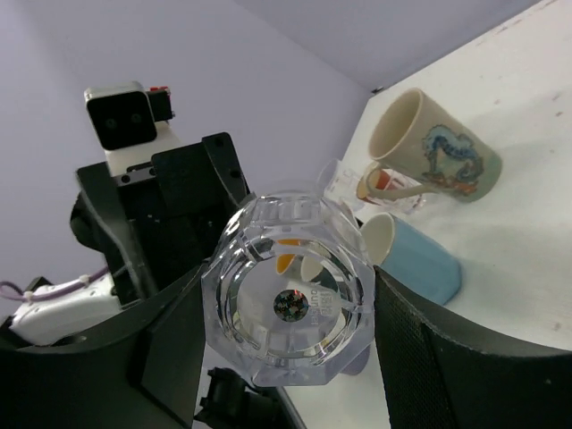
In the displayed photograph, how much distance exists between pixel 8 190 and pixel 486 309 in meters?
0.892

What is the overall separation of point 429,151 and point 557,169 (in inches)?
4.87

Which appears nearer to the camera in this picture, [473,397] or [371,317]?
[473,397]

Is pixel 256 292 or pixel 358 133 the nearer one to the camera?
pixel 256 292

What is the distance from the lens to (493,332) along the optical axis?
0.251ft

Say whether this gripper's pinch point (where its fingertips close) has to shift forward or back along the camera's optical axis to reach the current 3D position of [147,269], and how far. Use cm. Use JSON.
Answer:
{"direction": "forward", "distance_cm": 5.6}

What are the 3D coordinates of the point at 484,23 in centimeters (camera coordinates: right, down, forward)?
(32.9, -33.7, 59.6)

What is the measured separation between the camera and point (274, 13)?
0.834 metres

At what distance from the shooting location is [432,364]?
75 mm

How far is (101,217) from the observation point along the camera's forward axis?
206 mm

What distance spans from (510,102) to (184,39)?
710 millimetres

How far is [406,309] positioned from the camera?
9.3 cm

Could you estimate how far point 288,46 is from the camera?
2.955ft

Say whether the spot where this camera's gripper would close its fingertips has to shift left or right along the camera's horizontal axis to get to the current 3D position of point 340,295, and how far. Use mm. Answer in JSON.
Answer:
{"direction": "right", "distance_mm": 19}

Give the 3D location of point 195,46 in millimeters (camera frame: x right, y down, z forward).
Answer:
(-233, -415, 831)

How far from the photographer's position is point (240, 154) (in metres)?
0.876

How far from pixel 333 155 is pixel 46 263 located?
0.727 metres

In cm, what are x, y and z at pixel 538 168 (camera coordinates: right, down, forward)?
(26.0, -5.5, 36.9)

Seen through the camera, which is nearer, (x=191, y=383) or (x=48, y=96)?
(x=191, y=383)

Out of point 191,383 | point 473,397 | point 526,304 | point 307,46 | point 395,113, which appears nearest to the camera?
point 473,397

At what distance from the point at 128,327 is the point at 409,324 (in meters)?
0.069

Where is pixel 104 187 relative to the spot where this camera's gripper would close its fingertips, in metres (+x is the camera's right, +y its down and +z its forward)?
(-0.117, -0.038, 0.069)

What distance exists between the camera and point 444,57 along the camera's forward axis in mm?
660

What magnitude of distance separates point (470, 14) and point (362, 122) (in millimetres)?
342

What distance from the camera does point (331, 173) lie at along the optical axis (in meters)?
0.942

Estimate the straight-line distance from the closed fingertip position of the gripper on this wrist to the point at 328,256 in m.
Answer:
0.029

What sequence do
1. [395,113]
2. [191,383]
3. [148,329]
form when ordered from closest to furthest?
[148,329]
[191,383]
[395,113]
